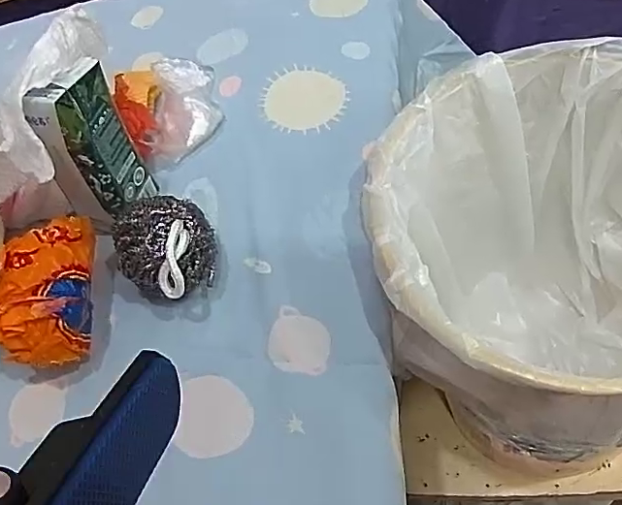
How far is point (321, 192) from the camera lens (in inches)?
14.63

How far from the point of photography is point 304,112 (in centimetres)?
41.7

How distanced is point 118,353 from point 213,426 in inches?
2.96

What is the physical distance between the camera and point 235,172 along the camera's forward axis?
396 millimetres

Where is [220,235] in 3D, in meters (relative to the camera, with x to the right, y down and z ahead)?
(-0.055, -0.010, 0.366)

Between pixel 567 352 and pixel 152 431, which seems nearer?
pixel 152 431

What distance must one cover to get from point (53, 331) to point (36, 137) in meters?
0.101

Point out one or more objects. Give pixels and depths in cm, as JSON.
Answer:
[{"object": "white-lined bin", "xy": [588, 217], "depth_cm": 44.4}]

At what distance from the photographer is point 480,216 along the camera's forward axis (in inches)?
17.62

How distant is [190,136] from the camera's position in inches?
15.92

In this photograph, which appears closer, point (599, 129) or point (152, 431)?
point (152, 431)

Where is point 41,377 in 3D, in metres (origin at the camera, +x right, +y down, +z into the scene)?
(-0.163, 0.076, 0.330)

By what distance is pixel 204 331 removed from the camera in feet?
1.076

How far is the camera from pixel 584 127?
0.383m

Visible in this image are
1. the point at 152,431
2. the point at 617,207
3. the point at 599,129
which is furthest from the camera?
the point at 617,207

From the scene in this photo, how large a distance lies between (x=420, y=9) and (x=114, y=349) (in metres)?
0.418

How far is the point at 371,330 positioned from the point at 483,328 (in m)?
0.206

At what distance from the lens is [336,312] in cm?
32.0
